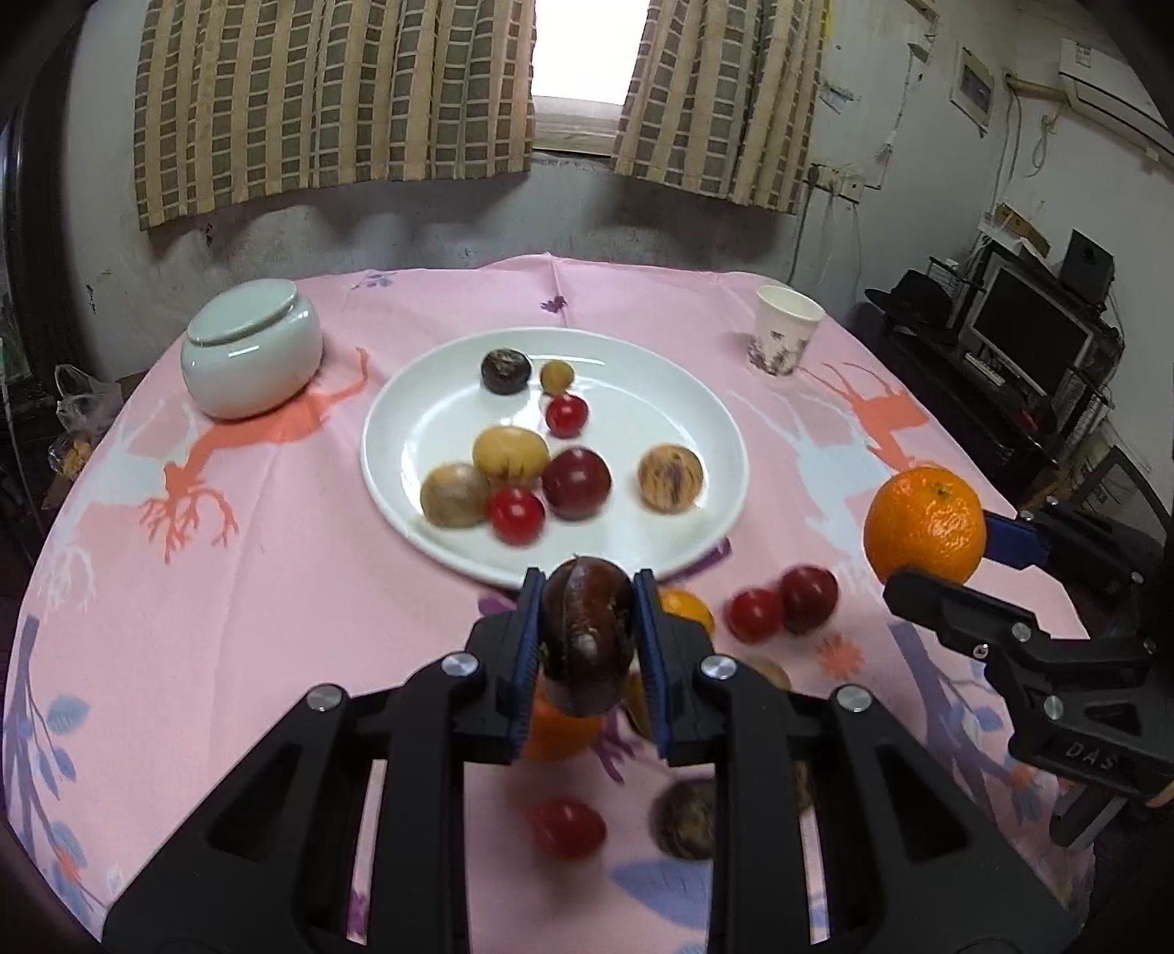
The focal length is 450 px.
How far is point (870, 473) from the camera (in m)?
0.342
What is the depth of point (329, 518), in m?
0.243
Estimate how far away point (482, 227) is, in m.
0.881
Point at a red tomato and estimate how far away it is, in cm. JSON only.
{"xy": [515, 511], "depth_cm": 23.8}
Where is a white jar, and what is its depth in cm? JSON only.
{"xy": [250, 349], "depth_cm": 26.7}
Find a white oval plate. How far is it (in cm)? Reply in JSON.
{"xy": [425, 419], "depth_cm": 31.2}
